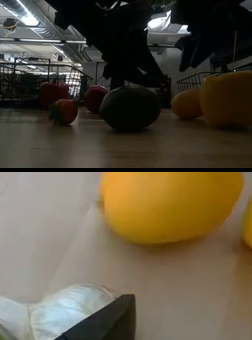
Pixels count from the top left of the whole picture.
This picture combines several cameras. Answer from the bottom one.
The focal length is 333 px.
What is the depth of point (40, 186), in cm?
19.3
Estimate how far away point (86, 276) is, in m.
0.177
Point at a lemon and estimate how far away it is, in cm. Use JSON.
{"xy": [171, 184], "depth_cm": 15.5}
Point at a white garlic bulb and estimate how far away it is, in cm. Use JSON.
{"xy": [58, 310], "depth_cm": 12.6}
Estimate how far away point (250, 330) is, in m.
0.188
